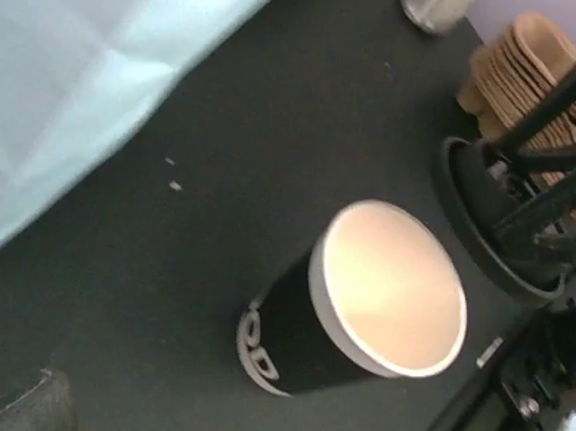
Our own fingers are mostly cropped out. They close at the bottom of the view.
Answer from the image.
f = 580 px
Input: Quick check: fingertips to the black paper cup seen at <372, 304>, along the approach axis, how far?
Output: 0.179 meters
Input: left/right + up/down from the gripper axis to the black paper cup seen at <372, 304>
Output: right: 0.015 meters and down: 0.101 meters
